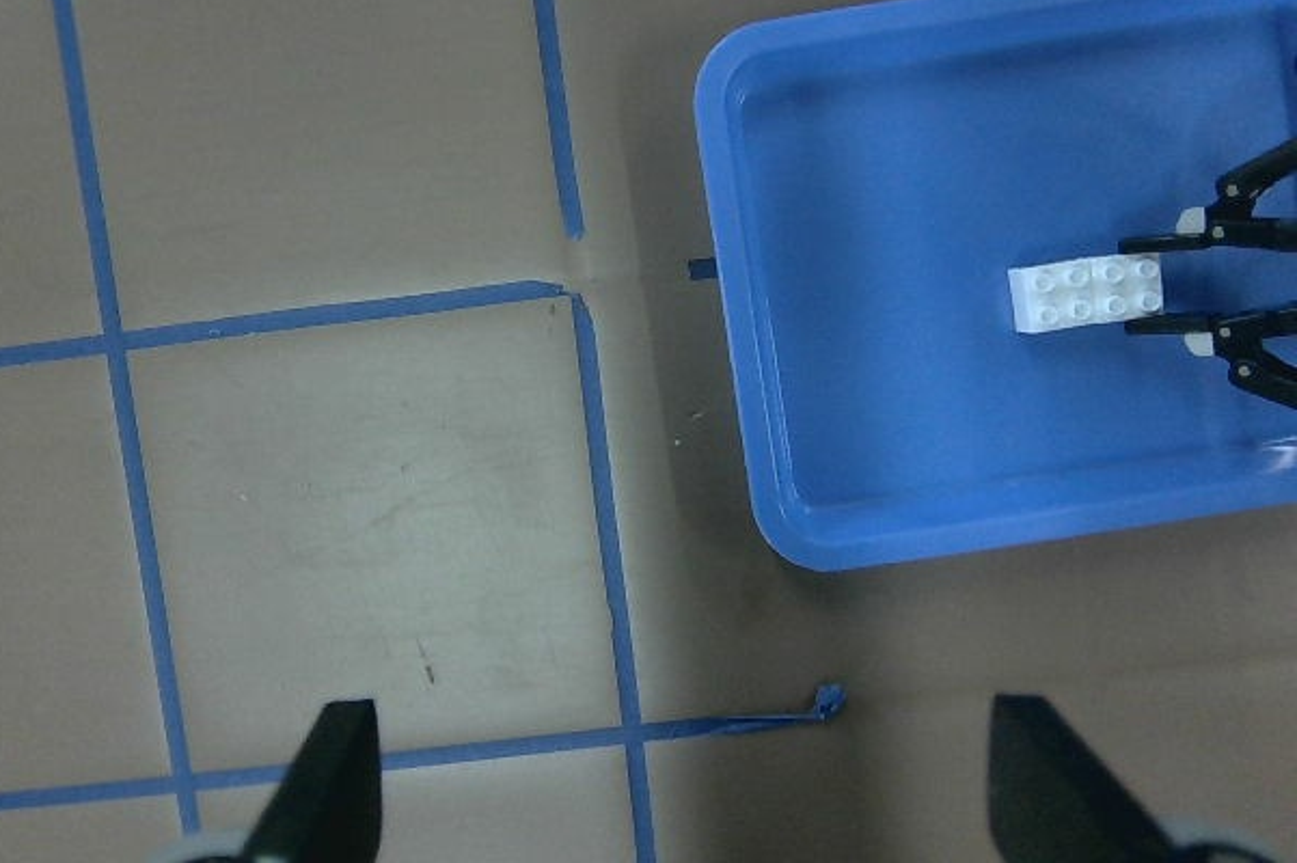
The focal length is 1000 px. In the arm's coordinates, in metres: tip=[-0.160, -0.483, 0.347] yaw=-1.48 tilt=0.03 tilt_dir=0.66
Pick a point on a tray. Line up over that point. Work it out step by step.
Tray: at (950, 540)
Going straight down, the gripper lands at: (649, 406)
Error right in the image ≈ 0.145 m
Error up in the image ≈ -0.062 m
Image right, in the arm's axes = (cos(yaw), sin(yaw)) = (cos(-1.48), sin(-1.48)) = (0.091, -0.996)
Image up, in the arm's axes = (-sin(yaw), cos(yaw)) = (0.996, 0.091)
Move = error right · image right + error up · image up = 0.145 · (0.091, -0.996) + (-0.062) · (0.996, 0.091) = (-0.049, -0.150) m
Goal = tip + move = (-0.160, -0.483) + (-0.049, -0.150) = (-0.209, -0.633) m
Distance to move = √((-0.049)² + (-0.150)²) = 0.158 m
Lined up to begin with (within 0.02 m)? 0.158 ≥ 0.02, so no
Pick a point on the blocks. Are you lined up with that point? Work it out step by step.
Blocks: at (1080, 290)
Going straight down, the gripper lands at: (649, 406)
Error right in the image ≈ 0.209 m
Error up in the image ≈ 0.058 m
Image right, in the arm's axes = (cos(yaw), sin(yaw)) = (cos(-1.48), sin(-1.48)) = (0.091, -0.996)
Image up, in the arm's axes = (-sin(yaw), cos(yaw)) = (0.996, 0.091)
Move = error right · image right + error up · image up = 0.209 · (0.091, -0.996) + 0.058 · (0.996, 0.091) = (0.077, -0.203) m
Goal = tip + move = (-0.160, -0.483) + (0.077, -0.203) = (-0.083, -0.686) m
Distance to move = √(0.077² + (-0.203)²) = 0.217 m
Lined up (within 0.02 m)? 0.217 ≥ 0.02, so no
